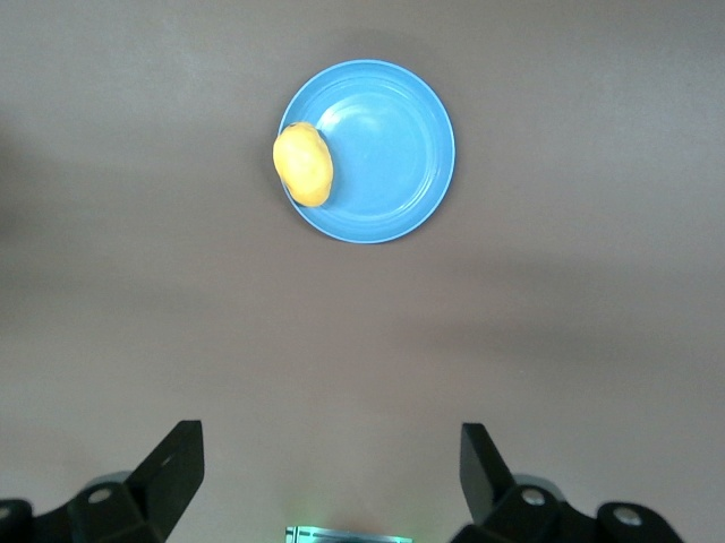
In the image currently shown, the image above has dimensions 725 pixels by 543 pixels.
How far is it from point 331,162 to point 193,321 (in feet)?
0.927

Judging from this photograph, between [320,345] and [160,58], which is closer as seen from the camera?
[160,58]

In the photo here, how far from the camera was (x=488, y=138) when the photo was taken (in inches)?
19.90

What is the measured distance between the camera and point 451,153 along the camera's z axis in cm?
50.2

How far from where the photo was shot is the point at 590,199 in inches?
20.55

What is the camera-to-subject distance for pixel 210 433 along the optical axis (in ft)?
2.044

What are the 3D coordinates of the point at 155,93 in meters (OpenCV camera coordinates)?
(-0.240, -0.207, 0.498)

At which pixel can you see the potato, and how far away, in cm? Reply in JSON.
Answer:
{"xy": [304, 165], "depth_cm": 45.4}

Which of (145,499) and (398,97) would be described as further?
(398,97)

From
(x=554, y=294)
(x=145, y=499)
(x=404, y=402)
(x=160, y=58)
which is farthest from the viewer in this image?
(x=404, y=402)

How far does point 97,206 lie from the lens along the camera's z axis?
53.6 cm

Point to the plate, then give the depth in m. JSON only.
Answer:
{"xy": [391, 147], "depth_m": 0.508}

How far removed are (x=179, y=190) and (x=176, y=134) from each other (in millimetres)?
66

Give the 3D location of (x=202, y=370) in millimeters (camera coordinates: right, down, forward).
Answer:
(-222, 133, 596)

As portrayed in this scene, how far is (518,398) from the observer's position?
598 mm

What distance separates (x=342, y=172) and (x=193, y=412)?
394 millimetres

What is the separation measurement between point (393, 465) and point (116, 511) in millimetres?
585

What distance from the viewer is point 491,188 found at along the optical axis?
52.1 cm

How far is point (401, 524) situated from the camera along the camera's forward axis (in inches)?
26.05
